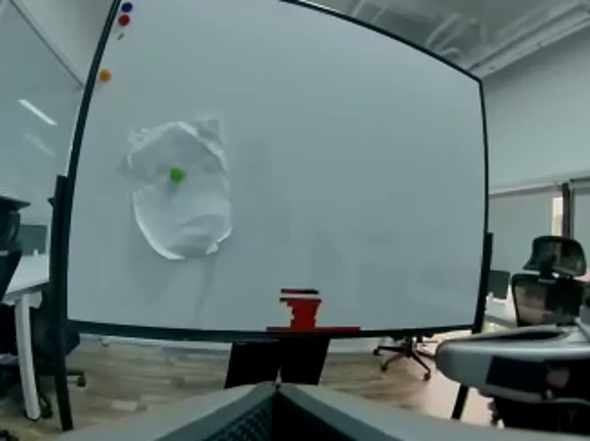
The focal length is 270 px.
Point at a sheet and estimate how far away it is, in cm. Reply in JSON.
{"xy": [180, 189], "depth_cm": 56.5}
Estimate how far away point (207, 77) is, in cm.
56.7
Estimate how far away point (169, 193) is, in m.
0.560
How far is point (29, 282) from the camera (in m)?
1.156
